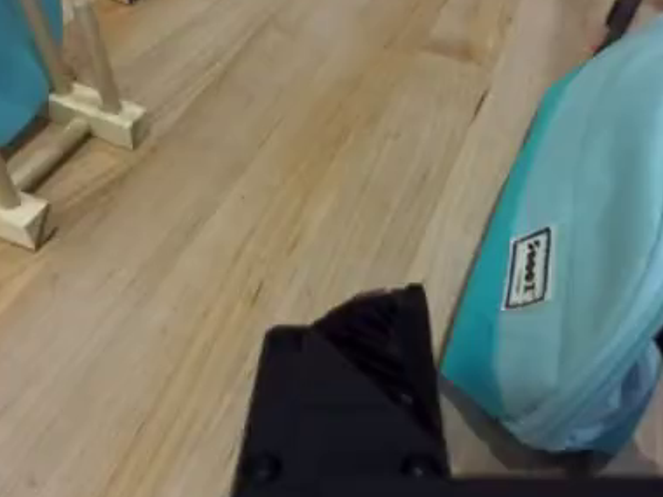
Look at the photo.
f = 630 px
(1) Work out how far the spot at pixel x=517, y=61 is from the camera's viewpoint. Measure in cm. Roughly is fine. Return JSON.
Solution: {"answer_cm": 38}
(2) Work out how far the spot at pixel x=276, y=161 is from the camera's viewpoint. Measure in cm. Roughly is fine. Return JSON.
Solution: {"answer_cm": 31}
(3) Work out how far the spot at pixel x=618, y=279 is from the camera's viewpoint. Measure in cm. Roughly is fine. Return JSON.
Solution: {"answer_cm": 20}
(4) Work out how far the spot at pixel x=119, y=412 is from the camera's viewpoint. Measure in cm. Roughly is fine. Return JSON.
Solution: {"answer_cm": 23}
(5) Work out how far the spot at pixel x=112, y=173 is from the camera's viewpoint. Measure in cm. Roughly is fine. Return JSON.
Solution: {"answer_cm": 30}
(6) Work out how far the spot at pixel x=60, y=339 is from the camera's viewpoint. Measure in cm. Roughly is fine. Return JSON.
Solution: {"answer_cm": 25}
